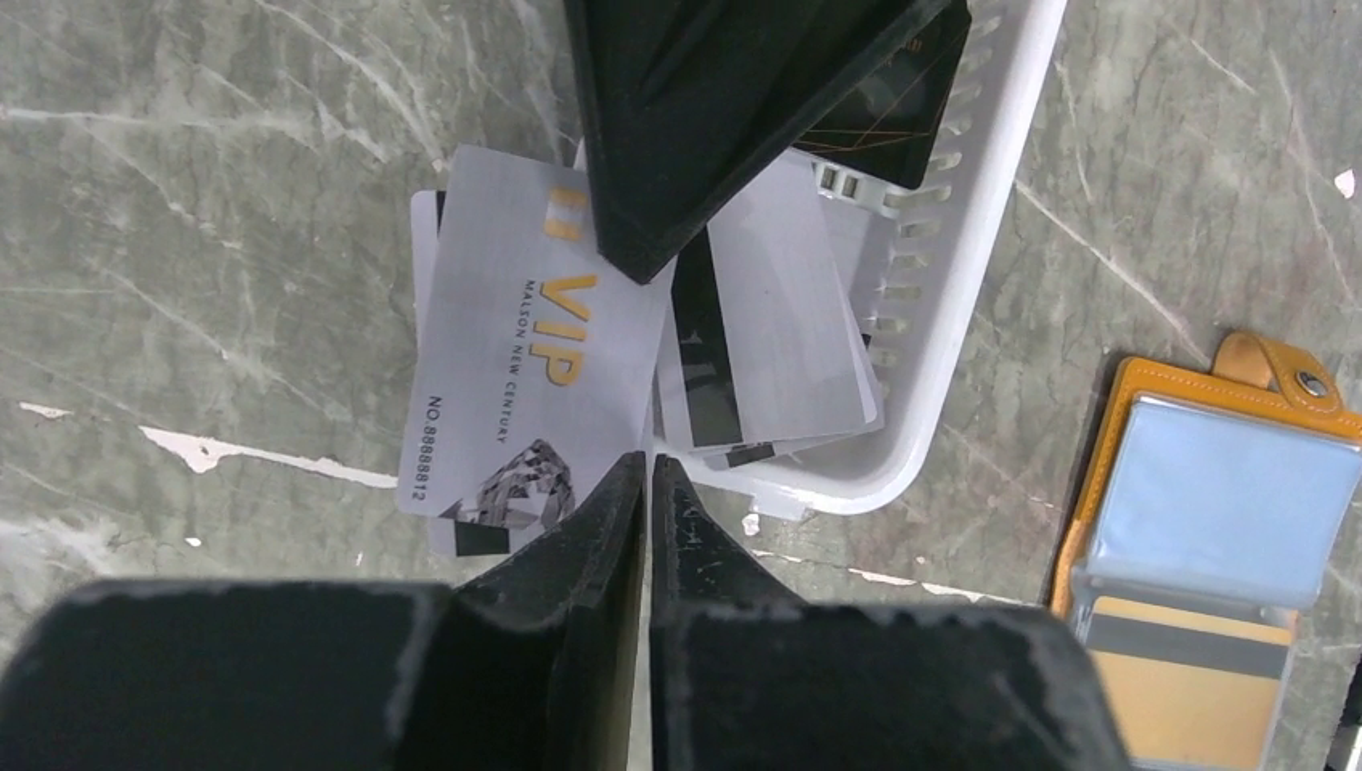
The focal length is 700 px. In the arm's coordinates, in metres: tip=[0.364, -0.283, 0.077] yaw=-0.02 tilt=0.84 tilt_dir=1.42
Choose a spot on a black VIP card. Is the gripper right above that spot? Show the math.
Black VIP card: pixel (877, 132)
Spot straight below the gripper: (630, 434)
Error right in the image ≈ 0.069 m
Error up in the image ≈ 0.088 m
Image right, in the arm's axes = (cos(yaw), sin(yaw)) = (cos(-0.02), sin(-0.02)) = (1.000, -0.020)
Image up, in the arm's axes = (-sin(yaw), cos(yaw)) = (0.020, 1.000)
Move = error right × image right + error up × image up = 0.069 × (1.000, -0.020) + 0.088 × (0.020, 1.000) = (0.071, 0.087) m
Goal = tip + move = (0.364, -0.283) + (0.071, 0.087) = (0.435, -0.196) m
Distance to move = √(0.071² + 0.087²) = 0.112 m
Lined up (within 0.02 m)? 0.112 ≥ 0.02, so no
